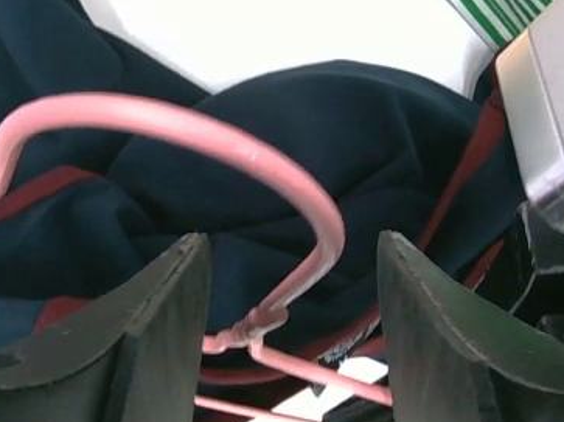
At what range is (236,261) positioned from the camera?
0.759ft

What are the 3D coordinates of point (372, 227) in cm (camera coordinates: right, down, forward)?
(3.8, 0.7, 25.7)

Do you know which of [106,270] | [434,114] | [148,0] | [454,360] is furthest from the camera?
[148,0]

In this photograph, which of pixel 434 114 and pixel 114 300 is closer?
pixel 114 300

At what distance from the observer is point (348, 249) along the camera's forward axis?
25.6 centimetres

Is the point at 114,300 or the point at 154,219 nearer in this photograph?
the point at 114,300

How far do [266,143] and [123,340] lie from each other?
0.578 ft

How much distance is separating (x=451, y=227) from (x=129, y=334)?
196mm

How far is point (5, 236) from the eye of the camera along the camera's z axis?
221 mm

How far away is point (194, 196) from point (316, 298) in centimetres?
6.5

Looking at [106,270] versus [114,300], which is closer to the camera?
[114,300]

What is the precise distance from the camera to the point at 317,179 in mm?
259

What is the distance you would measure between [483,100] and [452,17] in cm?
5.2

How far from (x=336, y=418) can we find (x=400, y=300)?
110 mm

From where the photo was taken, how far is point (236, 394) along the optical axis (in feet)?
0.852

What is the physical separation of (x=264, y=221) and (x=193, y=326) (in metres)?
0.129

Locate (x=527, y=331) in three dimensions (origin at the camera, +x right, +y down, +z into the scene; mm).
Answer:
(35, 17, 88)

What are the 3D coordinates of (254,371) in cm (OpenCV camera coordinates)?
(-1.1, 6.0, 23.4)

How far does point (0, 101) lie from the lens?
282 mm

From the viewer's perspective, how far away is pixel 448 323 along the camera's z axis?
0.091m

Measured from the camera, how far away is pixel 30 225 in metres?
0.219

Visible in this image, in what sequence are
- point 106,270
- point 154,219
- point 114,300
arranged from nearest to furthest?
point 114,300 → point 106,270 → point 154,219

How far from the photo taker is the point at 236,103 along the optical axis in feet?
0.845
